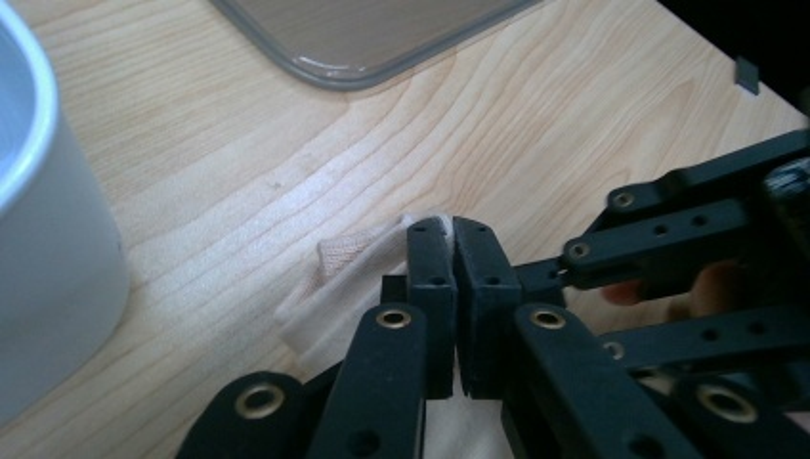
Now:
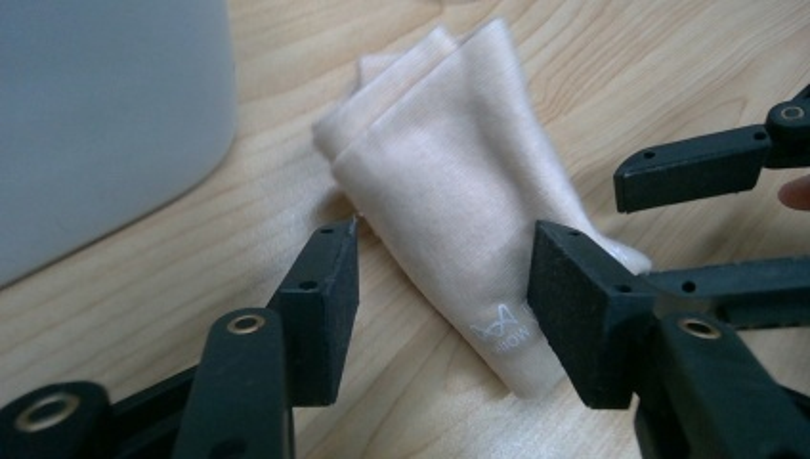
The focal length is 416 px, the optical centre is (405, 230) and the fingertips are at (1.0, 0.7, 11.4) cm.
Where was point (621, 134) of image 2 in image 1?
[523, 224]
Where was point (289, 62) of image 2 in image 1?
[187, 187]
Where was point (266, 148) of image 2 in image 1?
[169, 294]
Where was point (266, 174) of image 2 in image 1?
[175, 324]
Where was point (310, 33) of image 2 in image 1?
[209, 150]
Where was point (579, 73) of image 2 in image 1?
[483, 162]
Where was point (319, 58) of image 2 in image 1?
[221, 179]
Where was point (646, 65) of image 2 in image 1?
[544, 146]
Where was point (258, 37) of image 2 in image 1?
[151, 161]
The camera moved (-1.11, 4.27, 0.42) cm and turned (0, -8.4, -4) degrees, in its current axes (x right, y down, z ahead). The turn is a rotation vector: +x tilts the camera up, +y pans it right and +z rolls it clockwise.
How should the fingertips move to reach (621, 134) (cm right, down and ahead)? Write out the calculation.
Same point in image 1: (523, 224)
Lens distortion: small
Without the rotation = (523, 224) rotated by (0, 8.4, 4) degrees = (592, 235)
Shift in y = 235 - 134 = 101 px
Pixels from centre = 235 - 230 = 5 px
Depth = (focal length * move down - pixels from centre * move ahead) / shift = (416 * 4.27 - 5 * 0.42) / 101 = (1776.32 - 2.1) / 101 = 1774.22 / 101 = 17.6 cm
Right of the camera = (x - centre x) * depth / focal length = (621 - 405) * 17.6 / 416 = 9.1 cm
Down from the camera = (y - centre y) * depth / focal length = (134 - 230) * 17.6 / 416 = -4.1 cm
Offset = (right, down, depth) - fingertips = (9.1, -4.1, 17.6) - (1.0, 0.7, 11.4) = (8.1, -4.8, 6.2) cm
Would closing now pinch that exact spot? no
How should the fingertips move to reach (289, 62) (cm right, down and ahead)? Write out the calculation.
Same point in image 1: (187, 187)
Lens distortion: small
Without the rotation = (187, 187) rotated by (0, 8.4, 4) degrees = (263, 178)
Shift in y = 178 - 62 = 116 px
Pixels from centre = 178 - 230 = -52 px
Depth = (focal length * move down - pixels from centre * move ahead) / shift = (416 * 4.27 - (-52) * 0.42) / 116 = (1776.32 - (-21.84)) / 116 = 1798.16 / 116 = 15.5 cm
Right of the camera = (x - centre x) * depth / focal length = (289 - 405) * 15.5 / 416 = -4.3 cm
Down from the camera = (y - centre y) * depth / focal length = (62 - 230) * 15.5 / 416 = -6.3 cm
Offset = (right, down, depth) - fingertips = (-4.3, -6.3, 15.5) - (1.0, 0.7, 11.4) = (-5.3, -7.0, 4.1) cm
Would closing now pinch that exact spot? no
